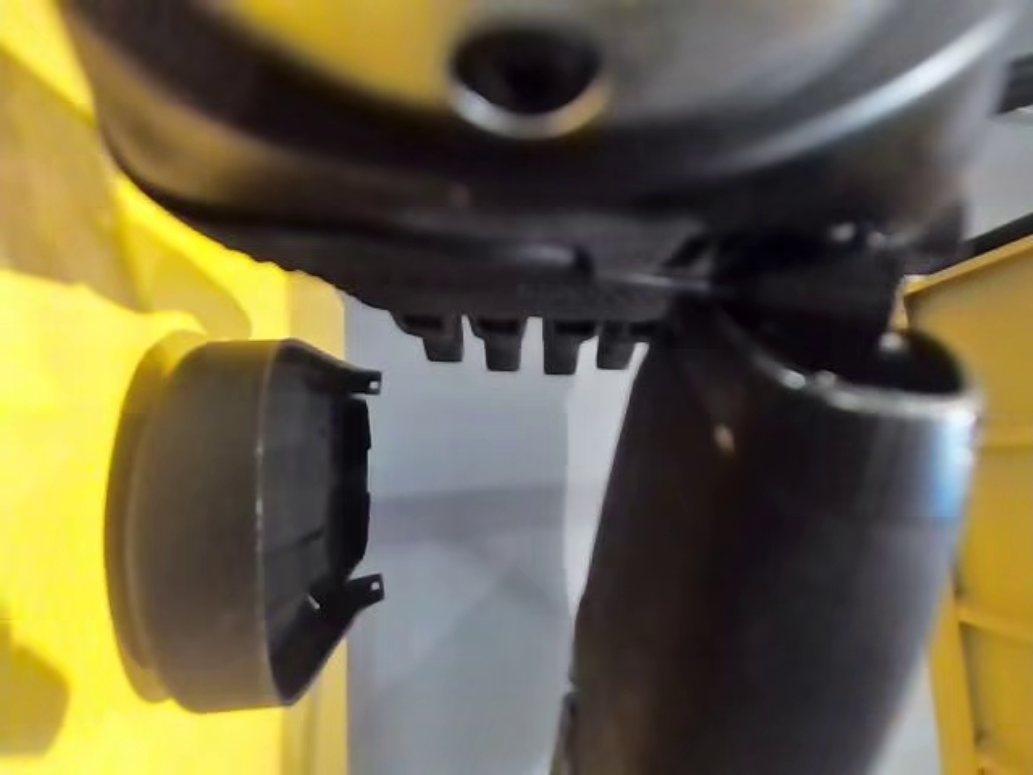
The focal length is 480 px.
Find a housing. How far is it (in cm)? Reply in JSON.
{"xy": [242, 525], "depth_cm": 14.5}
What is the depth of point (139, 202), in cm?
16.6
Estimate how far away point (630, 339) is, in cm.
8.9
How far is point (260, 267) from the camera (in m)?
0.27
